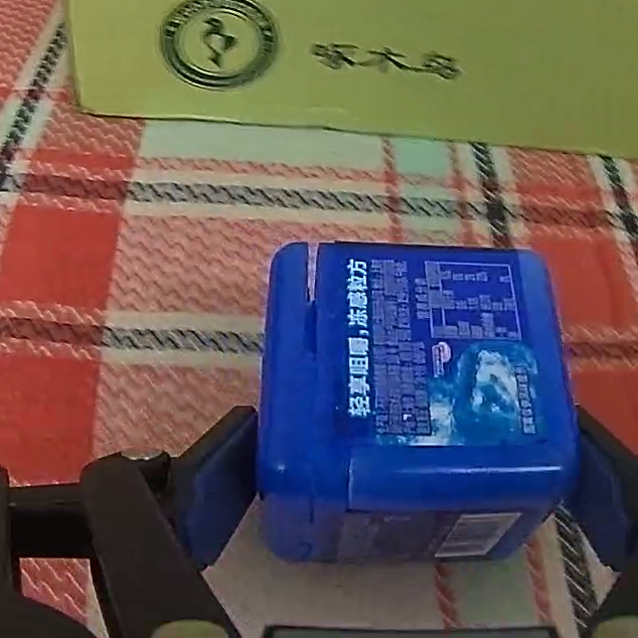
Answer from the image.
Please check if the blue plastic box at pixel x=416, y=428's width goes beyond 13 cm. no
